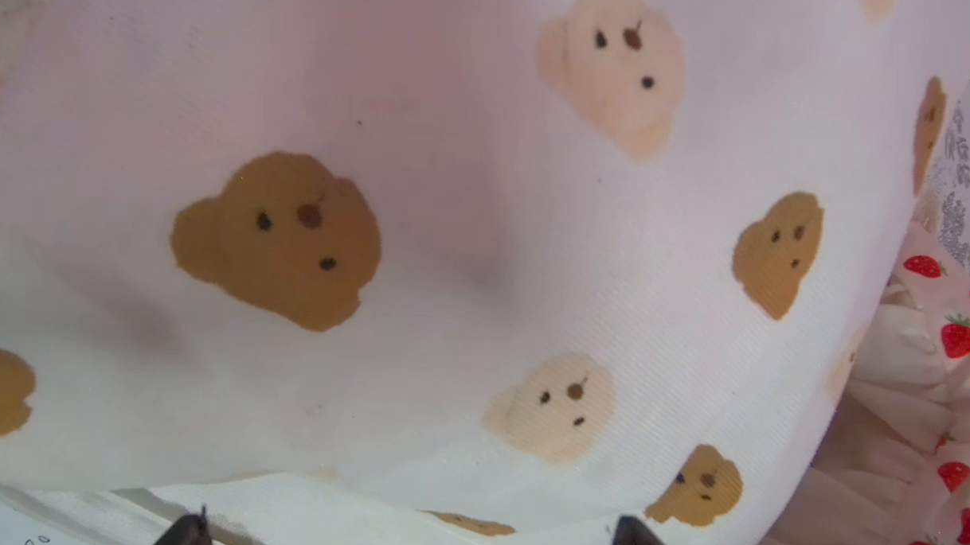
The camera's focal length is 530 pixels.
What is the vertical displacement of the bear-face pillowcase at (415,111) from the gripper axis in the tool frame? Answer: Up by 59 mm
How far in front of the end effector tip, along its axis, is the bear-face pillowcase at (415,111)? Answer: Approximately 45 mm
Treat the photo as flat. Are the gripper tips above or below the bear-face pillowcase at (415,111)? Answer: Below
